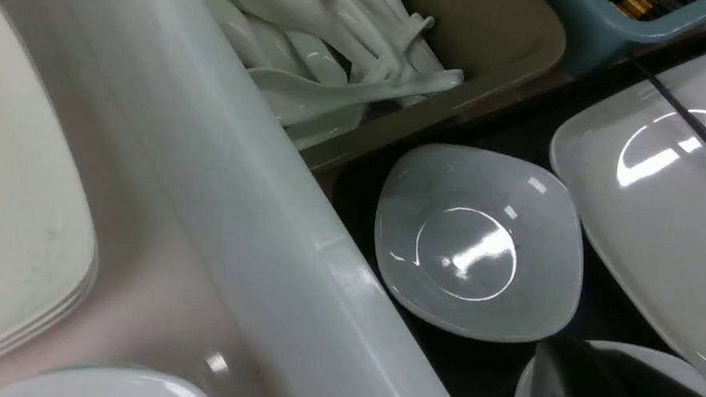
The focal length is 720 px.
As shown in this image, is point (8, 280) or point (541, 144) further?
point (541, 144)

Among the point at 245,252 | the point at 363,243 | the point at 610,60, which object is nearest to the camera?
the point at 245,252

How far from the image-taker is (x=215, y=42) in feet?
1.085

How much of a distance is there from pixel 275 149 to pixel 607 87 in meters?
0.324

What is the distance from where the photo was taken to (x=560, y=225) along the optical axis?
45.9 centimetres

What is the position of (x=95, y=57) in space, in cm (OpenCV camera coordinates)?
(-16.7, -9.1, 46.5)

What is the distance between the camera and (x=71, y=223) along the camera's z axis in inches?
15.12

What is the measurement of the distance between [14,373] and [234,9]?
25.9 cm

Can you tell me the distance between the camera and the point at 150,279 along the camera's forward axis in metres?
0.415

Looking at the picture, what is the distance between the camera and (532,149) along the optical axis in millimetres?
509

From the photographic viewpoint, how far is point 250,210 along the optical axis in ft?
1.067

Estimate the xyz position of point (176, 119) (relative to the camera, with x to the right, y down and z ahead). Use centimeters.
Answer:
(-9.0, -4.0, 36.7)

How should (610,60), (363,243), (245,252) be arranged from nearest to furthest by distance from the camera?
(245,252), (363,243), (610,60)

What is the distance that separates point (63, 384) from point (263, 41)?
0.255 m

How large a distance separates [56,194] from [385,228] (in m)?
0.189

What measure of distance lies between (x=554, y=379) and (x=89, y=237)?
32.1 centimetres

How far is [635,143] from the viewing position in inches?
20.61

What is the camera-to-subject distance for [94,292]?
40.6cm

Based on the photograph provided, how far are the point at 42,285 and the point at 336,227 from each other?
17.1 cm

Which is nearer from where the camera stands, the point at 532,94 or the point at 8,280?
the point at 8,280

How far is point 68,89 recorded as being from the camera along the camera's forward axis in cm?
46.3

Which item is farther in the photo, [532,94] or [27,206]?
[532,94]

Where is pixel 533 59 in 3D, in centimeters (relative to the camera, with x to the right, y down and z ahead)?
(10.7, -8.3, 43.7)
